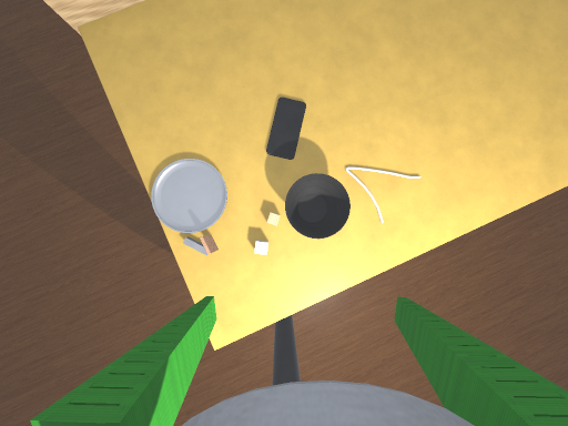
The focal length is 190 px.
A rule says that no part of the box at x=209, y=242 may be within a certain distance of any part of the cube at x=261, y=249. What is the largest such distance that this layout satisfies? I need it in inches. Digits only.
3.5
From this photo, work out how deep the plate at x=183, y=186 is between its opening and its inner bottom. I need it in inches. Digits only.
0.4
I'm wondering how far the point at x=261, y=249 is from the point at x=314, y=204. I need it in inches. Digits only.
6.4
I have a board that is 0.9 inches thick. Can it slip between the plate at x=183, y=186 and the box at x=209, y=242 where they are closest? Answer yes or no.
No.
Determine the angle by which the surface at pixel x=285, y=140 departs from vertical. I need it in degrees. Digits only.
90
